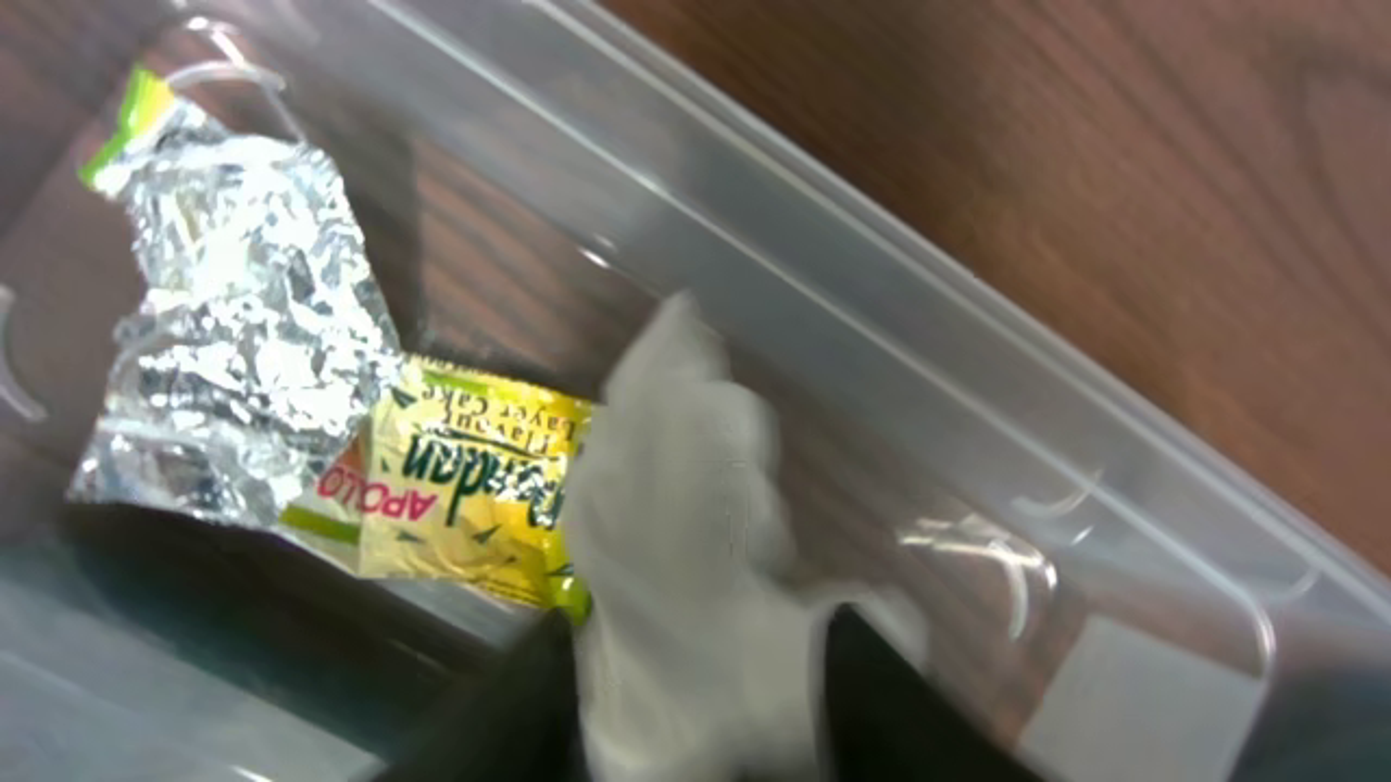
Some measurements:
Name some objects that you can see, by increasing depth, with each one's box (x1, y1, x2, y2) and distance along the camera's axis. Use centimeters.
- yellow silver snack wrapper: [70, 70, 402, 528], 16.0 cm
- yellow silver snack wrapper: [283, 356, 591, 617], 17.6 cm
- white square piece: [1017, 617, 1265, 782], 18.6 cm
- clear plastic container: [0, 0, 1391, 782], 21.1 cm

